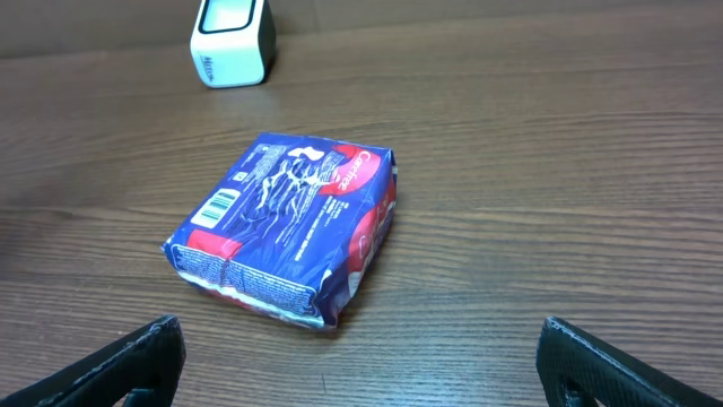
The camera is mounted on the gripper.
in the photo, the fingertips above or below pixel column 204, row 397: above
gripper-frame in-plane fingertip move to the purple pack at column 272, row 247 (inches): left 2.0; down 1.7
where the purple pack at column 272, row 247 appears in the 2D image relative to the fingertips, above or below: above
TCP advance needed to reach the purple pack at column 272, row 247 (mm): 112
